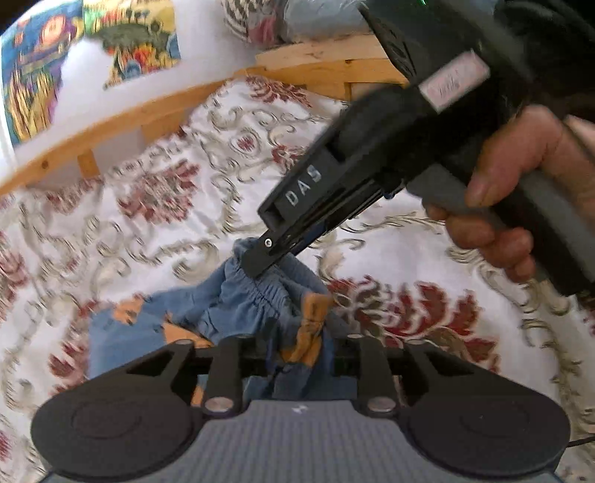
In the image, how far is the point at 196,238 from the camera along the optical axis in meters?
0.35

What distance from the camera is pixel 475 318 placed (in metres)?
0.20

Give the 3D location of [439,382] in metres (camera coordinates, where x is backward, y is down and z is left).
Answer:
(-0.064, 0.035, -0.039)

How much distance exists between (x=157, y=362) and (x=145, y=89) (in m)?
0.78

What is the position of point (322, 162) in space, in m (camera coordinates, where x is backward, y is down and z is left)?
(-0.098, -0.034, -0.008)

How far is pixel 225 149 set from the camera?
473 millimetres

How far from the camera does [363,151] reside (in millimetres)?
89

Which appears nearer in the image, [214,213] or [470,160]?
[470,160]

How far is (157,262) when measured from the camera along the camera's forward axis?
333mm

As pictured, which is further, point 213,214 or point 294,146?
point 294,146

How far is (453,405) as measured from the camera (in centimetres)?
5.3

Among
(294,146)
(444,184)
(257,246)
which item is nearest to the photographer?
(444,184)

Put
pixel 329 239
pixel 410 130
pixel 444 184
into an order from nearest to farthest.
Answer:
1. pixel 410 130
2. pixel 444 184
3. pixel 329 239

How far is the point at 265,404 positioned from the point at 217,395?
1.3 centimetres

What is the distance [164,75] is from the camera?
577 millimetres

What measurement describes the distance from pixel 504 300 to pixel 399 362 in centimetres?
19.2

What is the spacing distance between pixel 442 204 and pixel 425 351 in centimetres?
7.3

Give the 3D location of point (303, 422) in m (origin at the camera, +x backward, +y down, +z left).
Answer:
(-0.053, 0.037, -0.001)

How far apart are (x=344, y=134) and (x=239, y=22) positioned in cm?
76.5

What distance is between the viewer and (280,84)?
59.4cm

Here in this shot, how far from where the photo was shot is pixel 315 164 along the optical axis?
0.326ft

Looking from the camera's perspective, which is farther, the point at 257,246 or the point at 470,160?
the point at 257,246

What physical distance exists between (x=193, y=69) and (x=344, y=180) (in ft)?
2.62
